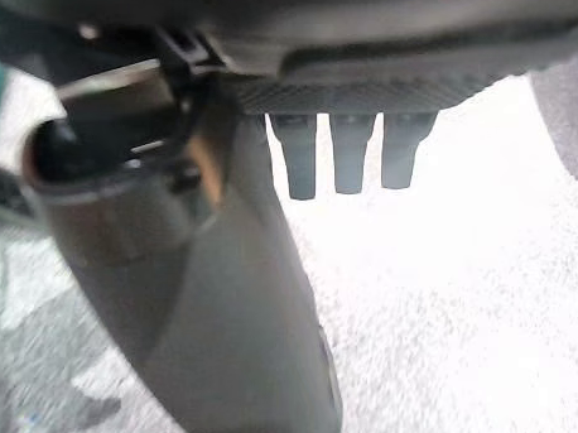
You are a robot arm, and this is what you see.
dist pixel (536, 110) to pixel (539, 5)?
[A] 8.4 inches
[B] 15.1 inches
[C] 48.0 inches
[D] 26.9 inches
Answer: D
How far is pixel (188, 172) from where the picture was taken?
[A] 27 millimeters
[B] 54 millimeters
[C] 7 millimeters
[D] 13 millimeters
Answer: B
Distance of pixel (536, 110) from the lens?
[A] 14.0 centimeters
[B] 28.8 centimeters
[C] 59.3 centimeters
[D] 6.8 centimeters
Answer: C
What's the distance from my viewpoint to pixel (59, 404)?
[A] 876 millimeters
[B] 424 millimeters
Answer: B
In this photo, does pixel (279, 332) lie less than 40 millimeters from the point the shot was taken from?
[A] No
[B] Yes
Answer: A
